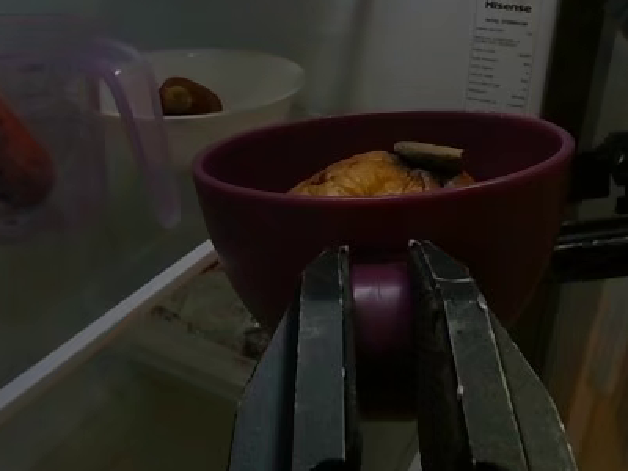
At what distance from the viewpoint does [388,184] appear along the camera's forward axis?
0.165 meters

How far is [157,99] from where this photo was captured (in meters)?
0.305

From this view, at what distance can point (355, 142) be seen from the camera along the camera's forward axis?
0.198 m

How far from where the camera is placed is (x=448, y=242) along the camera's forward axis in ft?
0.376

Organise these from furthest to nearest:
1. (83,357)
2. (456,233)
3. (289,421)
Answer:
(83,357)
(456,233)
(289,421)

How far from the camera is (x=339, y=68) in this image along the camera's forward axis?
1.563 ft

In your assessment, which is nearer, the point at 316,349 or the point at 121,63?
the point at 316,349

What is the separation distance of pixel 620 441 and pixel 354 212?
457mm

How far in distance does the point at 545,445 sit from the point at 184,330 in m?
0.407

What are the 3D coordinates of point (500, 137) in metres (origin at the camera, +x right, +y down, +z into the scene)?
(0.055, -0.029, 0.184)

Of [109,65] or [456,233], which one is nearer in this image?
[456,233]

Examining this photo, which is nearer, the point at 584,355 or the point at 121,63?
the point at 121,63

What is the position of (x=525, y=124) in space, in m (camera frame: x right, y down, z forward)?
(0.060, -0.032, 0.177)

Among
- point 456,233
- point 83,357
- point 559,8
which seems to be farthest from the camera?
point 559,8

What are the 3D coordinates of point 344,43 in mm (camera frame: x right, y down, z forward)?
(23, -145, 466)

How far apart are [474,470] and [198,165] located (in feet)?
0.345

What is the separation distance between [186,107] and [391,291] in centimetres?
28.2

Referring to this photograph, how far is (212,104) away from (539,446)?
0.334 meters

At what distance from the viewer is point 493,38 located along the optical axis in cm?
40.8

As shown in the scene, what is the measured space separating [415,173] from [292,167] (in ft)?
0.132

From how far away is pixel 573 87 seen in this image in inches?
15.91

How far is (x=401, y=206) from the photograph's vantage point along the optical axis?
110 mm

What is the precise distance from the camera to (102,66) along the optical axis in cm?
28.2
